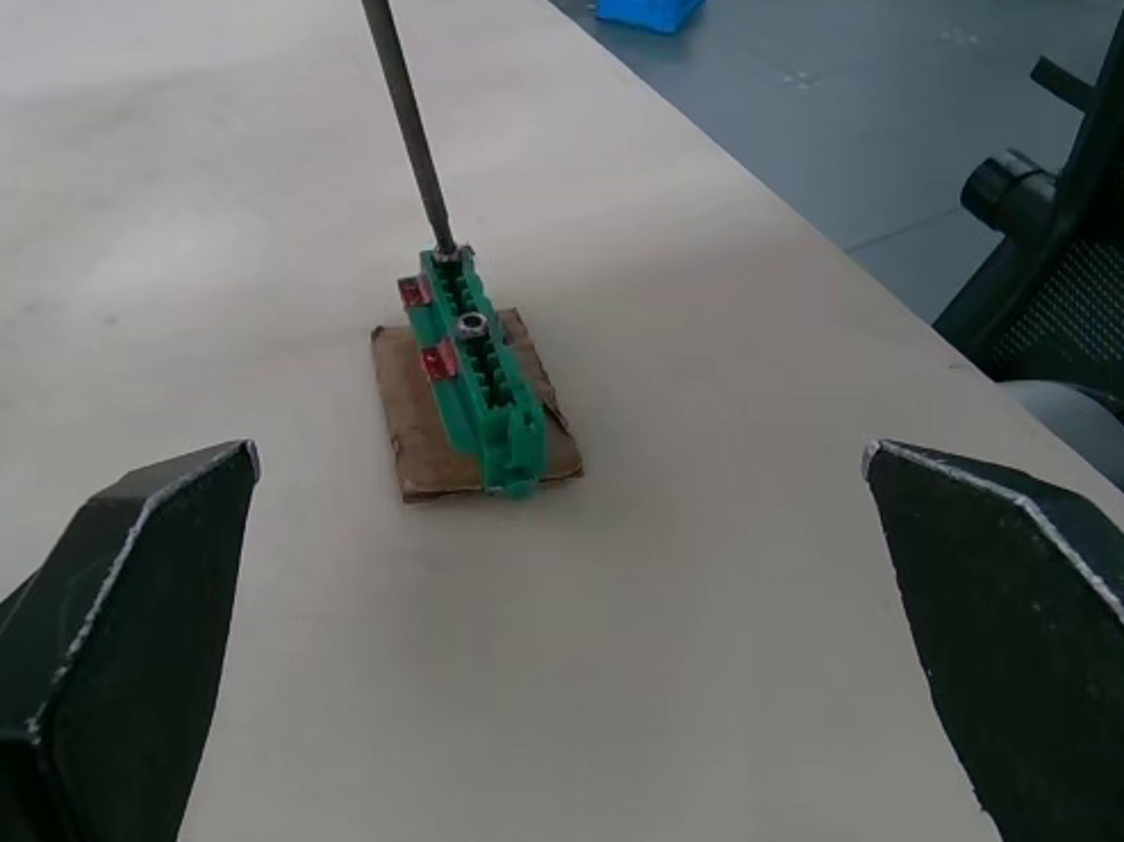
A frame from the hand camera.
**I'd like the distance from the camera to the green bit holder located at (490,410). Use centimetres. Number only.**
13.2

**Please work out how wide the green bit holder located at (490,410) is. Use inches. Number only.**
0.5

